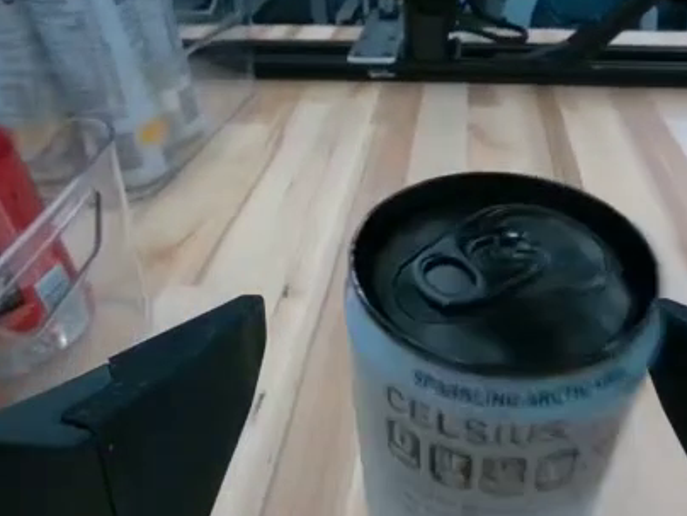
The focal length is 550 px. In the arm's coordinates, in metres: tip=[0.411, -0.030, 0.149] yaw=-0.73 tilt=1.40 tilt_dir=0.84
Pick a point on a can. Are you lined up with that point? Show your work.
Can: pixel (504, 341)
Spot straight below the gripper: (457, 324)
Gap right in the picture ≈ 0.004 m
Gap up in the picture ≈ -0.021 m
Picture right, in the arm's axes = (cos(yaw), sin(yaw)) = (cos(-0.73), sin(-0.73)) = (0.745, -0.667)
Picture up, in the arm's axes = (-sin(yaw), cos(yaw)) = (0.667, 0.745)
Move = gap right * picture right + gap up * picture up = 0.004 * (0.745, -0.667) + (-0.021) * (0.667, 0.745) = (-0.011, -0.018) m
Target = tip + move = (0.411, -0.030) + (-0.011, -0.018) = (0.400, -0.048) m
Distance to move = sqrt((-0.011)^2 + (-0.018)^2) = 0.021 m
Lined up (within 0.02 m)? 0.021 >= 0.02, so no
